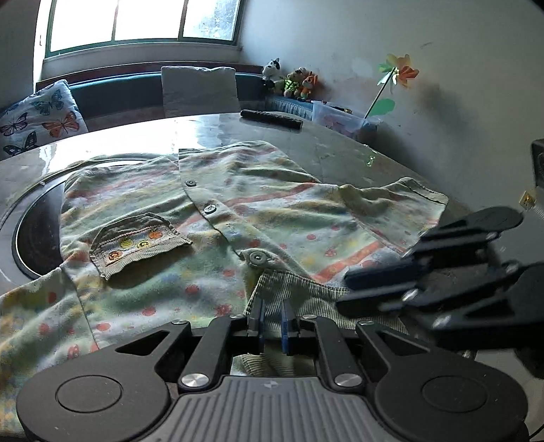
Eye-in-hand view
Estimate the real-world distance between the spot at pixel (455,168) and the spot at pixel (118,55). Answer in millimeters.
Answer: 2851 mm
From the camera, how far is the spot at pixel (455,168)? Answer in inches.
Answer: 51.6 in
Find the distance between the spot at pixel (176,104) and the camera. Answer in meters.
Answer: 1.670 m
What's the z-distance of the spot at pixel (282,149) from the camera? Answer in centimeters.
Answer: 48.5 cm
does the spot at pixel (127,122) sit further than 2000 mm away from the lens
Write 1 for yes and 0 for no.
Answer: 0
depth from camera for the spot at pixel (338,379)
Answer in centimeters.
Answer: 5.7 cm
